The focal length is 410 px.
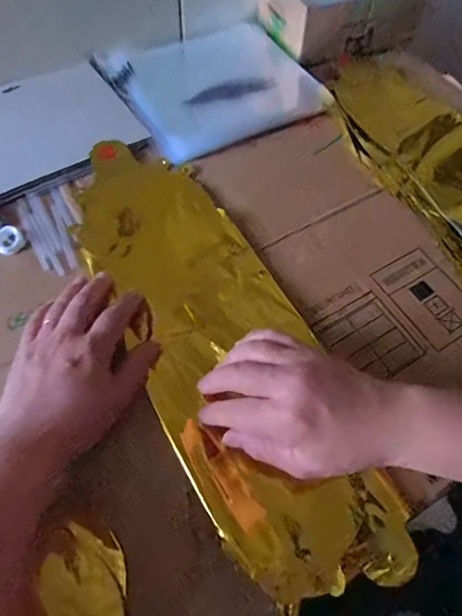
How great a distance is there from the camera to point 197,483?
29.4 centimetres

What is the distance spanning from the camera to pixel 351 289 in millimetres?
378

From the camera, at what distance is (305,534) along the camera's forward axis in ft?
0.947

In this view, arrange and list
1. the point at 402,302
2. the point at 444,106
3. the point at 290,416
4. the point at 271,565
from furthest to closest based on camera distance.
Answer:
1. the point at 444,106
2. the point at 402,302
3. the point at 271,565
4. the point at 290,416

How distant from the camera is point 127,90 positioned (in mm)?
505

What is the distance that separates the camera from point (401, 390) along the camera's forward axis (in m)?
0.271

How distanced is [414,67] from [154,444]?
0.530 meters

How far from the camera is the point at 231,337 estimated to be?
1.115 ft

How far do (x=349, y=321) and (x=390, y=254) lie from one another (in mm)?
86

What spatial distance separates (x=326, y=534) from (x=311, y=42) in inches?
21.30

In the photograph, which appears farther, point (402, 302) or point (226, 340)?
point (402, 302)

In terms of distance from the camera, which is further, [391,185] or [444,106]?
[444,106]

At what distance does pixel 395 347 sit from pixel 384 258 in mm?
91

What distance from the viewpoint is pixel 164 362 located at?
33.3 centimetres

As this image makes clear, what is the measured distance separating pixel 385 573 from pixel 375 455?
0.287ft

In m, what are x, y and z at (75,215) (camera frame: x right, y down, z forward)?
(-0.154, -0.092, 0.407)

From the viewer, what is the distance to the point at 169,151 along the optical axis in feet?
1.491

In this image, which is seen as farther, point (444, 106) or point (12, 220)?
point (444, 106)

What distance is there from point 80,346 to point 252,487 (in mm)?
161

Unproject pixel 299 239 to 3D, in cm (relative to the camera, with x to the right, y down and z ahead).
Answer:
(6.7, -6.7, 40.2)

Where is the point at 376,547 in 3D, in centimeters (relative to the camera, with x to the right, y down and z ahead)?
(10.0, 16.4, 28.3)

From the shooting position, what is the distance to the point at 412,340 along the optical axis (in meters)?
0.359

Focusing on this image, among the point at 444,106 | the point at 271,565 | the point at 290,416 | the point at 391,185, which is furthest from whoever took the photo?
the point at 444,106
